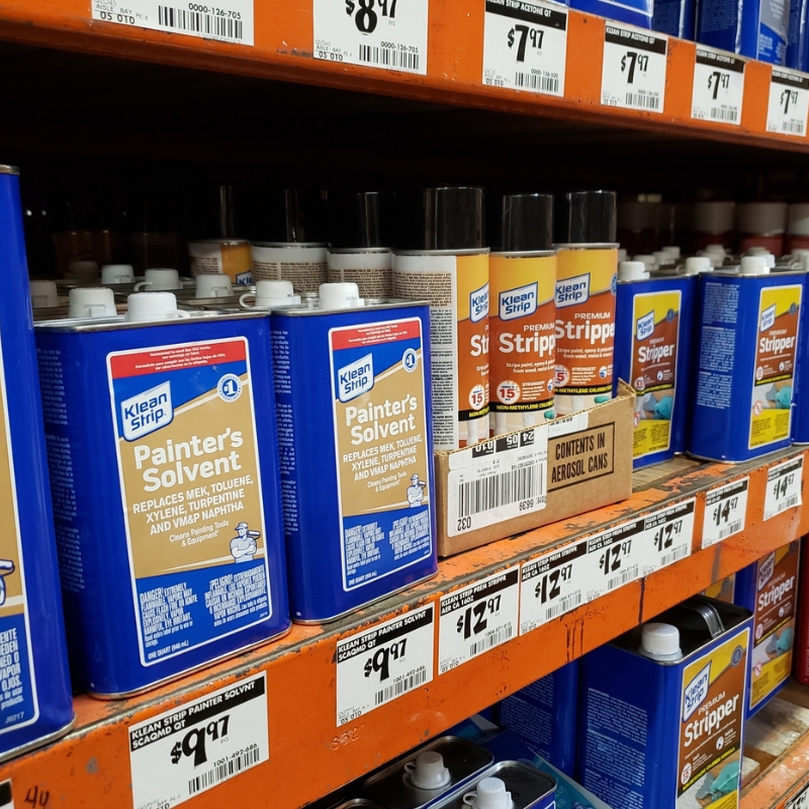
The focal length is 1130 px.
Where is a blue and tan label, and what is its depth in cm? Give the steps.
Position in the image: (191, 492)
Edge pixels: (179, 345), (198, 645)
Size in pixels = sqrt((198 - 179)^2 + (645 - 345)^2) = 301 px
Real size ≈ 16.1 cm
Distance = focal length * real size / size in pixels = 1130 * 16.1 / 301 = 60.4 cm
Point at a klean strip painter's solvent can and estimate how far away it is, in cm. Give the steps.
Position in the image: (164, 488)
Edge pixels: (156, 292), (171, 679)
Size in pixels = sqrt((171 - 156)^2 + (679 - 292)^2) = 387 px
Real size ≈ 20.3 cm
Distance = focal length * real size / size in pixels = 1130 * 20.3 / 387 = 59.3 cm
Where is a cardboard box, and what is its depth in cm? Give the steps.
Position in the image: (514, 464)
Edge pixels: (437, 518), (631, 433)
Size in pixels = sqrt((631 - 437)^2 + (518 - 433)^2) = 212 px
Real size ≈ 15.6 cm
Distance = focal length * real size / size in pixels = 1130 * 15.6 / 212 = 83.2 cm
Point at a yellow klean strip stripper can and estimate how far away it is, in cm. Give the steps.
Position in the image: (455, 305)
Edge pixels: (443, 187), (462, 444)
Size in pixels = sqrt((462 - 443)^2 + (444 - 187)^2) = 258 px
Real size ≈ 17.4 cm
Distance = focal length * real size / size in pixels = 1130 * 17.4 / 258 = 76.2 cm
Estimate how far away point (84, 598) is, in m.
0.583
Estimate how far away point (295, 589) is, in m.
0.669
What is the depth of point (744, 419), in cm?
101.7
